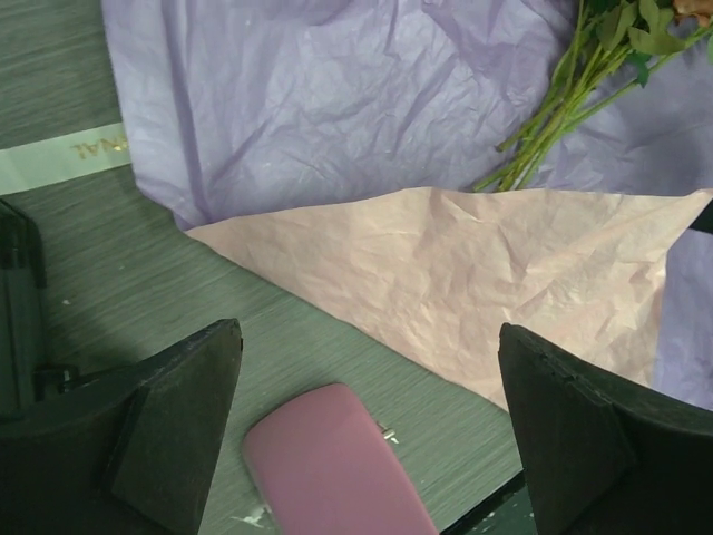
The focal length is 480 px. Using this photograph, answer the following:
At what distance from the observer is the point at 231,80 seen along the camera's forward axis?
0.271 meters

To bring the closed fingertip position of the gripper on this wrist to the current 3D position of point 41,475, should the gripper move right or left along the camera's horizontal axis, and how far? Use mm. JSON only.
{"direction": "left", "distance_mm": 43}

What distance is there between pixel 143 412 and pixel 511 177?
0.349 metres

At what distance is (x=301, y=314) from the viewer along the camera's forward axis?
34.1 cm

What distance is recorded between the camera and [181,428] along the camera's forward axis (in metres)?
0.105

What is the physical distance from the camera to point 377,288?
32.7cm

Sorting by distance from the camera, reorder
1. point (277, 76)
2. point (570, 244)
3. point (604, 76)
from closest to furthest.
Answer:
point (570, 244) → point (277, 76) → point (604, 76)

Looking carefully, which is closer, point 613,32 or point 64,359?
point 64,359

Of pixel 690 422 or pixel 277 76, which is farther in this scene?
pixel 277 76

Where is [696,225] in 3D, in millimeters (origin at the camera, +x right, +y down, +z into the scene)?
(259, -32, 353)

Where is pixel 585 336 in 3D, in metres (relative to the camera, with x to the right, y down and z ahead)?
(0.155, 0.047, 0.319)

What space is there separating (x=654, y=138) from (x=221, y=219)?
0.393 meters

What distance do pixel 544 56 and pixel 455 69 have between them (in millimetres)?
94

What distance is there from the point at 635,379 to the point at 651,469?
1.012ft

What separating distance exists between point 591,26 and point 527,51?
0.052 metres

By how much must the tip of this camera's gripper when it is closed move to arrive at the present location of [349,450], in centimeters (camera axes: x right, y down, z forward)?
(-0.7, 8.2, 11.6)

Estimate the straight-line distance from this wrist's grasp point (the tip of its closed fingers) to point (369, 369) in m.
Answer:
0.215

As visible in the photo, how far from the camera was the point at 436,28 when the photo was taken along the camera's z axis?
13.35 inches

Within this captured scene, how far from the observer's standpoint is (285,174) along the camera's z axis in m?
0.317

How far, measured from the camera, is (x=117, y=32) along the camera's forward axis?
0.249 meters

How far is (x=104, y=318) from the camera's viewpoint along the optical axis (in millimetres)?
303

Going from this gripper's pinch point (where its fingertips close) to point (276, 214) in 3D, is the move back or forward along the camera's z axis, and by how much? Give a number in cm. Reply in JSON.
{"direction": "forward", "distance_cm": 13.6}

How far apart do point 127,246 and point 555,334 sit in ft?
0.932

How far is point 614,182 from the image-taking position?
41.6 centimetres

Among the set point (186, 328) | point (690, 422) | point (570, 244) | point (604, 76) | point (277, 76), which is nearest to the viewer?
point (690, 422)

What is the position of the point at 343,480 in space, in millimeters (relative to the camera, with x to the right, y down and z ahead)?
(-6, 109, 245)

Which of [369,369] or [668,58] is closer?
[369,369]
